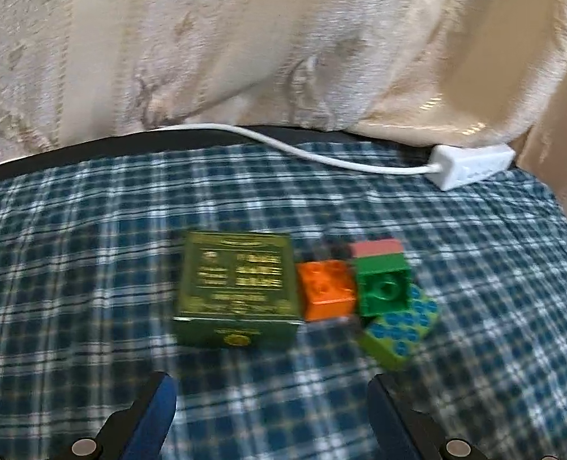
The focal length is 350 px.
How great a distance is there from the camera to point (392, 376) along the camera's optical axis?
0.610ft

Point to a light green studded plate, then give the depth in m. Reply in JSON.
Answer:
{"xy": [404, 333], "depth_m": 0.193}

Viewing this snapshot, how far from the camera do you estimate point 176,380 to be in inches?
6.54

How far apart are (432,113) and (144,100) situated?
0.323 meters

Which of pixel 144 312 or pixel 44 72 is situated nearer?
pixel 144 312

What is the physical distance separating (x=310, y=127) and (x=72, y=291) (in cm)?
29.7

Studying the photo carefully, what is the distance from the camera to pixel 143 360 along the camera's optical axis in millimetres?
171

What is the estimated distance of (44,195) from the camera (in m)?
0.267

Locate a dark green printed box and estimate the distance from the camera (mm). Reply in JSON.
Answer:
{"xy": [237, 290], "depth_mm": 180}

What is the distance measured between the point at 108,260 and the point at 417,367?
21.7 cm

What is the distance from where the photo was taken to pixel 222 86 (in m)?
0.324

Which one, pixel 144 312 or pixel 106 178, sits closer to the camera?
pixel 144 312

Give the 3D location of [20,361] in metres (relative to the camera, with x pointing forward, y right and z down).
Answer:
(0.152, -0.157, 0.072)

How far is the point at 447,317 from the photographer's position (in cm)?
22.6

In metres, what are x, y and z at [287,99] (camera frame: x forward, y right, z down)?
(0.351, 0.005, -0.139)

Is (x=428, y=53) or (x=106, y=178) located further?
(x=428, y=53)

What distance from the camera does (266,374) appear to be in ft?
0.580

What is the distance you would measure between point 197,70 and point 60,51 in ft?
0.469

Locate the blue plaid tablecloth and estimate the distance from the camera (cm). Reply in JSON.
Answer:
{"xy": [53, 299], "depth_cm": 18.9}

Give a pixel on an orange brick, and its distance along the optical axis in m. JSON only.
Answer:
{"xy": [327, 290], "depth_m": 0.202}

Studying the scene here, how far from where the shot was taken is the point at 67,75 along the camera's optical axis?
0.905 feet

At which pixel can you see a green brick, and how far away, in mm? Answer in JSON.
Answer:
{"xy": [384, 290], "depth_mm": 202}
